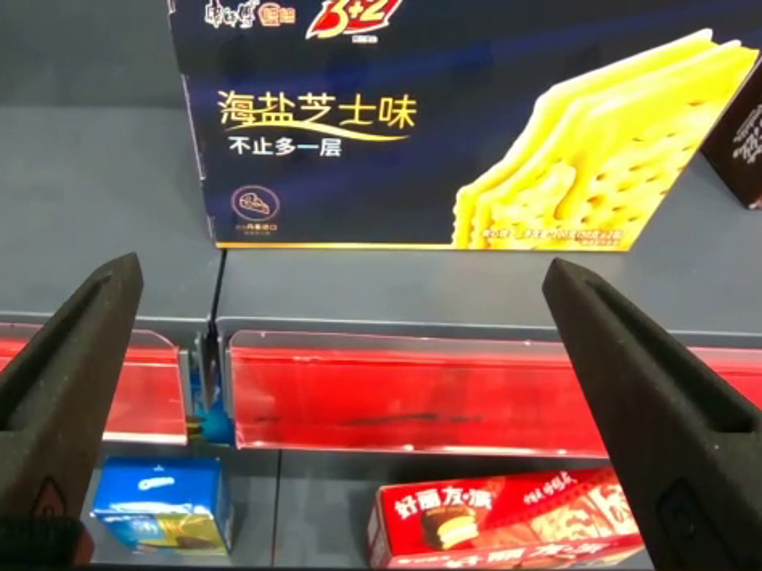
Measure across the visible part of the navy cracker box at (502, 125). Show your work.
Actual span: about 16.1 cm
Endpoints: (192, 125), (711, 125)
Apparent span = 711 - 192 = 519 px
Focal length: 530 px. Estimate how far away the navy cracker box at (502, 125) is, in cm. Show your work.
Depth = focal length * actual span / apparent span = 530 * 16.1 / 519 = 16.4 cm
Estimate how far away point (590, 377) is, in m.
0.104
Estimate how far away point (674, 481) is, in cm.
8.0
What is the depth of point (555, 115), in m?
0.159
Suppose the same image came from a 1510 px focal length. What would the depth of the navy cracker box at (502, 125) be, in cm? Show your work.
Depth = focal length * actual span / apparent span = 1510 * 16.1 / 519 = 46.8 cm
